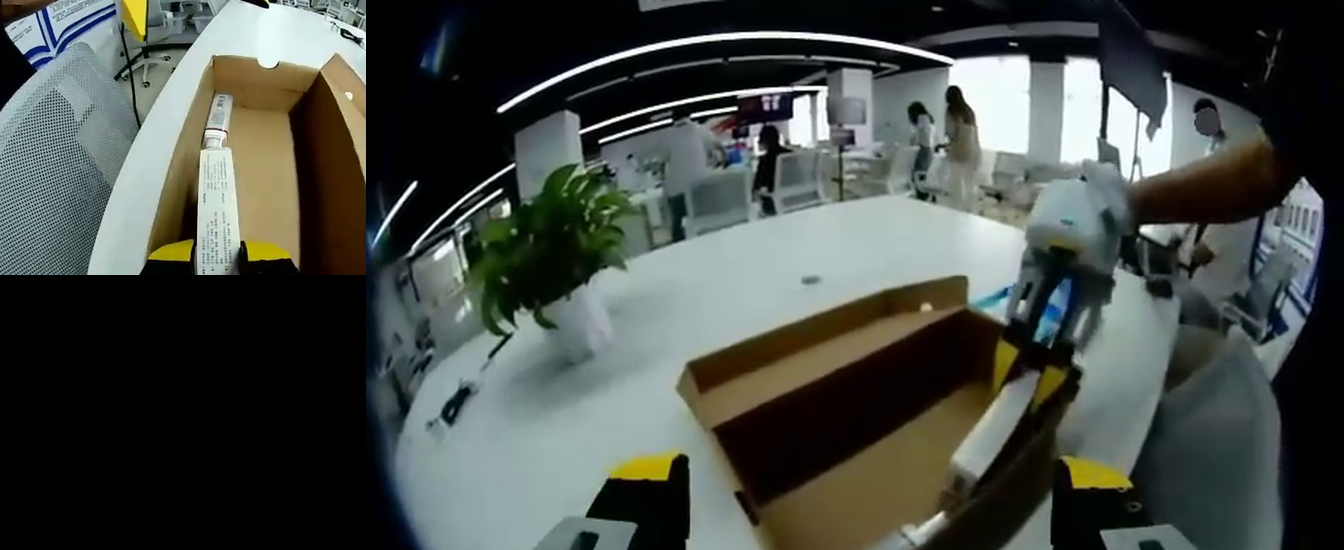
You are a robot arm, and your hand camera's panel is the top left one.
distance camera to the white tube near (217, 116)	24.3 centimeters
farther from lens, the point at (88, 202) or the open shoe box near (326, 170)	the point at (88, 202)
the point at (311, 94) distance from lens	22.1 centimeters
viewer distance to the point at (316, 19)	80.3 centimeters
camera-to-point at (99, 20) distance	144.8 centimeters
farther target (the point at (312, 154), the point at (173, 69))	the point at (173, 69)
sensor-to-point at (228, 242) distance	10.5 centimeters
